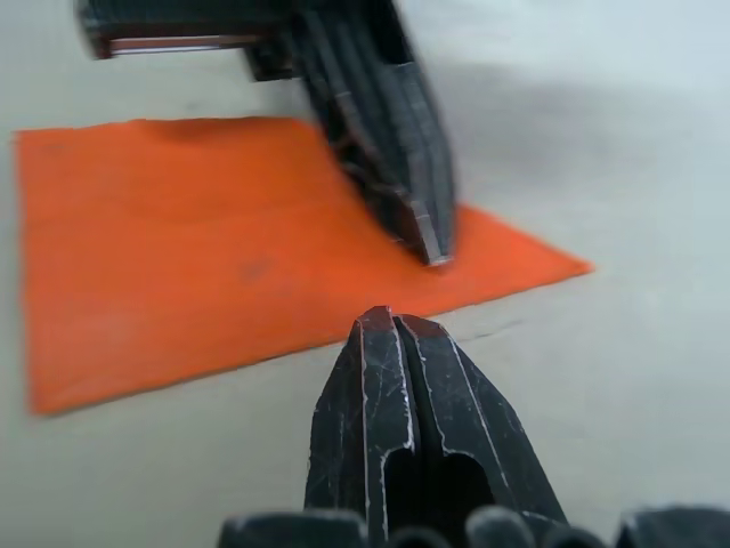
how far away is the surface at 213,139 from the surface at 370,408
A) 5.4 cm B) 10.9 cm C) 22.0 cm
B)
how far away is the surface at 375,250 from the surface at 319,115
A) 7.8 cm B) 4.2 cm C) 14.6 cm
B)
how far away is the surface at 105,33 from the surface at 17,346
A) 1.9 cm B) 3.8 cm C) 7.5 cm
C)
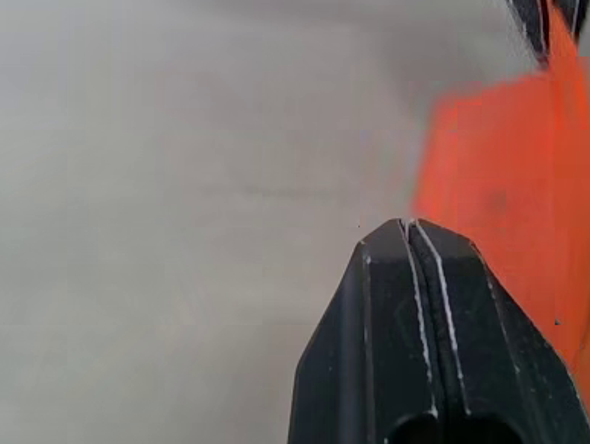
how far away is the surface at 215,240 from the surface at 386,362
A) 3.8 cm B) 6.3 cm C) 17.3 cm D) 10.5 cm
D)
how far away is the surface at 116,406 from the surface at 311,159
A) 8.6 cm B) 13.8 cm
A)
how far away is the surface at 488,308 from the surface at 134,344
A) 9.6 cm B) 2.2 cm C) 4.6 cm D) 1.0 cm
A)
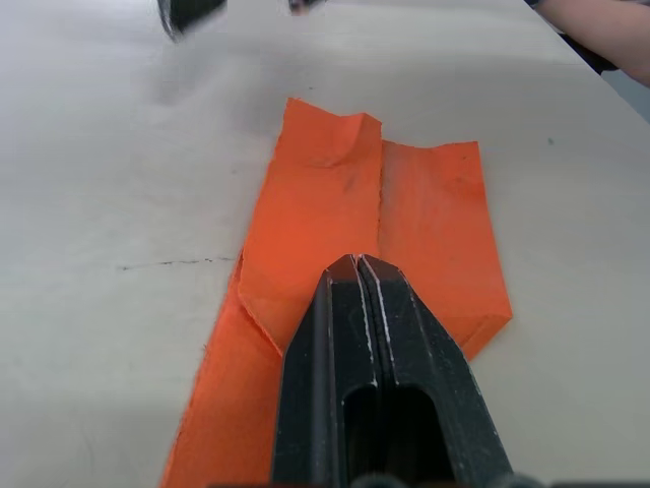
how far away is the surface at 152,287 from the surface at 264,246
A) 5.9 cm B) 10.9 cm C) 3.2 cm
C)
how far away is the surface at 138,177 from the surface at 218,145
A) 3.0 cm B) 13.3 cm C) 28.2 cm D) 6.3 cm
A)
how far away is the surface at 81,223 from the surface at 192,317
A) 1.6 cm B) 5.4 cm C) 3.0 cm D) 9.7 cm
B)
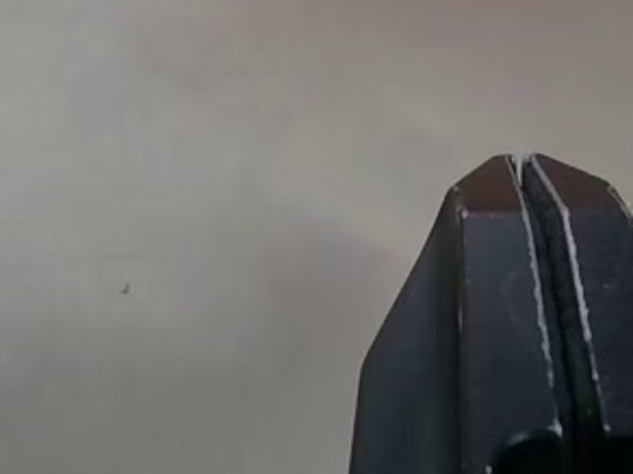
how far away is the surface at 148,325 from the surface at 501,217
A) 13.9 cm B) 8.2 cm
B)
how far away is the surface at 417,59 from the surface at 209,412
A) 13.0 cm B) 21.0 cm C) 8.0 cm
C)
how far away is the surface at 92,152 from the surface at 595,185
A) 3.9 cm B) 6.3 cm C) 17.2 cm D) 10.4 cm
D)
